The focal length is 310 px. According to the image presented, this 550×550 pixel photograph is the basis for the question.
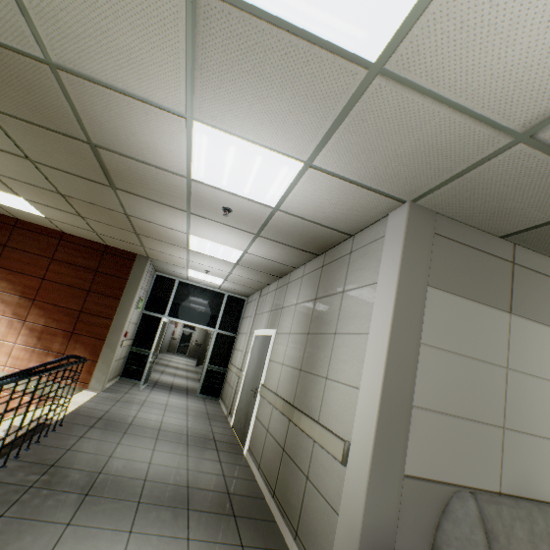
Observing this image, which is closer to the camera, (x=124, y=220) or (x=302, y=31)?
(x=302, y=31)

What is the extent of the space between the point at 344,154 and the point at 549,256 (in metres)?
2.43

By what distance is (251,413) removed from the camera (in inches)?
224

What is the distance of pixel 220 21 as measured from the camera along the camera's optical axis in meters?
1.63

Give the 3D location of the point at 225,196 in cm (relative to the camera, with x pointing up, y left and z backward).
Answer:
(89, 57, -359)

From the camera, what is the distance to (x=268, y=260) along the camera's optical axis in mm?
5639

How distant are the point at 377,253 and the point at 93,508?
3.58 metres

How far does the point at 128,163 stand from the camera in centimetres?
337

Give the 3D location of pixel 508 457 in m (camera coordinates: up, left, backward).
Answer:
(-1.52, -1.95, -2.65)

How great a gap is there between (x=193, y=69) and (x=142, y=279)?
6681 millimetres

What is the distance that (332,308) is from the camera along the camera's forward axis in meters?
3.77

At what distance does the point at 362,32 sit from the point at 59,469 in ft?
15.3

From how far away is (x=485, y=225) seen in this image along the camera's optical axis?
2.89 m

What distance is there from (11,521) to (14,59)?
351 centimetres

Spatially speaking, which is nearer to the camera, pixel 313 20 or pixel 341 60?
pixel 313 20

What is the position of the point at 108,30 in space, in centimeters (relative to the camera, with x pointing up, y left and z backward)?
(145, 99, -185)

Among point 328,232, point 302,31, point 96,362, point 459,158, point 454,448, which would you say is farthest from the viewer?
point 96,362

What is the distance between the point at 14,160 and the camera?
4038 millimetres

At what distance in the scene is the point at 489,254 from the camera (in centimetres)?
299

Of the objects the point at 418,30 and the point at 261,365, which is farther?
the point at 261,365

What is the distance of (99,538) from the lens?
2508mm

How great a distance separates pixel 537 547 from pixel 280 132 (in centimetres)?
355

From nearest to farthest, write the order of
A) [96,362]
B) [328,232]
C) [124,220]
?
[328,232] → [124,220] → [96,362]
